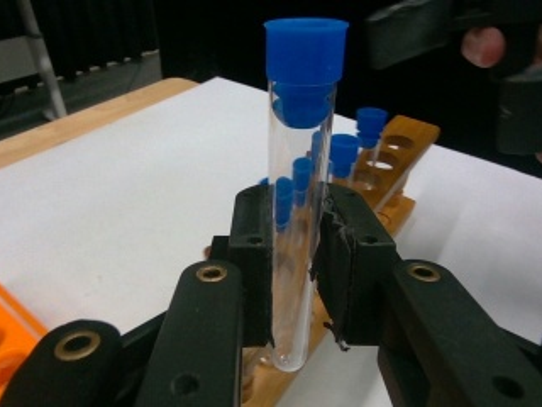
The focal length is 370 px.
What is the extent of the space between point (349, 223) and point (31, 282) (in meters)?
0.263

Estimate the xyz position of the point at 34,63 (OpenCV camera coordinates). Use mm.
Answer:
(-1005, -594, 1527)

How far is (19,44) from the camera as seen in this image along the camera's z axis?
147.6cm

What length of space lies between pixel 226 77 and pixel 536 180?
1.213 metres

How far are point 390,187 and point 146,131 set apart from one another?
0.314 m

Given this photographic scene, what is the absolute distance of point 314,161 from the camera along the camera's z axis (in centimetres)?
7.2

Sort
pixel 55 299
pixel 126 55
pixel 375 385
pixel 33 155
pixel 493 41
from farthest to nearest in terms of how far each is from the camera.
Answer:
pixel 126 55 → pixel 33 155 → pixel 55 299 → pixel 375 385 → pixel 493 41

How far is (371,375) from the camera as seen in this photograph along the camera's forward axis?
0.220 metres

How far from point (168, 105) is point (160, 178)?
0.170m

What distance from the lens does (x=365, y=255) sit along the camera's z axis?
74 mm

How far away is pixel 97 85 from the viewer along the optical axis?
2083 mm

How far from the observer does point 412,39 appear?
182mm

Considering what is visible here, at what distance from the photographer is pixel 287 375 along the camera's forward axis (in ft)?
0.661

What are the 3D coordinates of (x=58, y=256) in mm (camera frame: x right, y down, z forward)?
(-163, 41, 277)

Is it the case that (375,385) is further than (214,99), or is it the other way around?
(214,99)

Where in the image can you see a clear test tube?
(300,170)

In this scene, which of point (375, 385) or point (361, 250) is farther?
point (375, 385)

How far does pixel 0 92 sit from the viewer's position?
6.012ft
